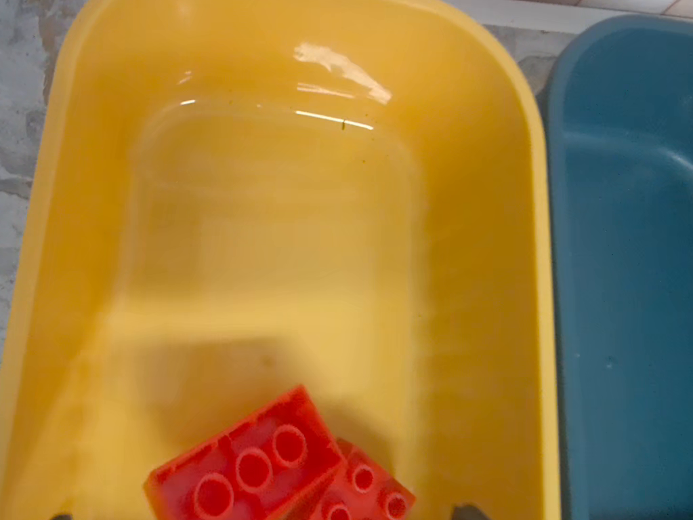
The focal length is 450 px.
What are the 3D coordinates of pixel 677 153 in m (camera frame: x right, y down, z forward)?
(0.165, -0.051, 0.270)

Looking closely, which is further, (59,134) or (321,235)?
(321,235)

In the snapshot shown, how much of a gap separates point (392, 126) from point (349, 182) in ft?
0.099

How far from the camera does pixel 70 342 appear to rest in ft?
0.453

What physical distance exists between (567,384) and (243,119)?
157 millimetres

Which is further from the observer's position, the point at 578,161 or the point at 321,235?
the point at 578,161

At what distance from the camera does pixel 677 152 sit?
0.269 meters

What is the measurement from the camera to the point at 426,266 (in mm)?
215

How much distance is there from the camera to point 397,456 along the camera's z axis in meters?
0.199

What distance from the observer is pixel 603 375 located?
0.784ft

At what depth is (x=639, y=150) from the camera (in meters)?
0.265

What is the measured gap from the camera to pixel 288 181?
0.207 m

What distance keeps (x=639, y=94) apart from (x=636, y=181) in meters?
0.053

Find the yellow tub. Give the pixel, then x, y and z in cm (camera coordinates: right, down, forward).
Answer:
(48, 250), at (-8.5, -0.3, 11.7)

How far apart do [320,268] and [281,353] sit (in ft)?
0.130

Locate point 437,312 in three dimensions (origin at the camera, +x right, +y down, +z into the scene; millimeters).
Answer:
(37, 22, 207)

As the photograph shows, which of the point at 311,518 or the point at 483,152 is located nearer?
the point at 311,518

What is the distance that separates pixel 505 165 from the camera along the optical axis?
0.180m
